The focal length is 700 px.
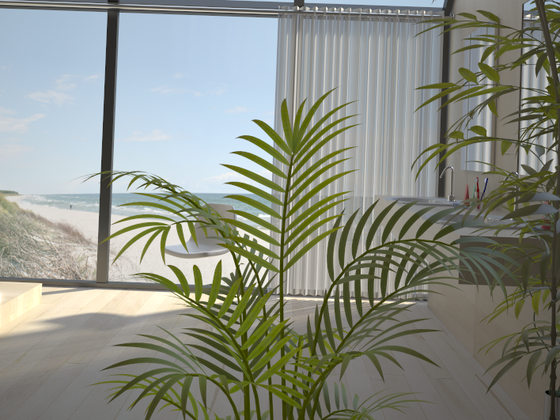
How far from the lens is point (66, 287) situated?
17.0 ft

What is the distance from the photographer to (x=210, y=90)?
50.0 feet

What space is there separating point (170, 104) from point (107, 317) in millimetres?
11313

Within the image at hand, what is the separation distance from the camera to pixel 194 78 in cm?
1519

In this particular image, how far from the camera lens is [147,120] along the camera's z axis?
15135 millimetres

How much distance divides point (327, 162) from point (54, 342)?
7.30 feet

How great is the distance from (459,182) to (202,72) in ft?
36.9

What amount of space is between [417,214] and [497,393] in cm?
210

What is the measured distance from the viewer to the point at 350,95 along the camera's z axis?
5.01 metres

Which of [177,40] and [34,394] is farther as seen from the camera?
[177,40]

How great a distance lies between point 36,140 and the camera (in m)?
14.4

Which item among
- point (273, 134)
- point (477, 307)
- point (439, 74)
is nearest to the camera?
point (273, 134)

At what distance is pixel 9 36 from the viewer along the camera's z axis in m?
14.0

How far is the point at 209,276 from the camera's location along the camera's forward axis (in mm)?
15598

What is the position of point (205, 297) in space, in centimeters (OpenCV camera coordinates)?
(-53, 61, 503)

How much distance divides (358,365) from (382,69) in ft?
7.45

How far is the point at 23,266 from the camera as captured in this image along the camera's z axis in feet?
47.8

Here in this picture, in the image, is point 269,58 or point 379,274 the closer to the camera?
point 379,274

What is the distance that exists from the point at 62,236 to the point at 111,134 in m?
10.3

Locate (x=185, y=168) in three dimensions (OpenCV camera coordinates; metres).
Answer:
(-2.08, -0.92, 15.35)

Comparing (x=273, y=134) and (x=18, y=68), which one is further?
(x=18, y=68)

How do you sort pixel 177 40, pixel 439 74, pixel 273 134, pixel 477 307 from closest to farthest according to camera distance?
1. pixel 273 134
2. pixel 477 307
3. pixel 439 74
4. pixel 177 40

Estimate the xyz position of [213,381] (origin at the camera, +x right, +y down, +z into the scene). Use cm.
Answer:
(-12, 32, 134)
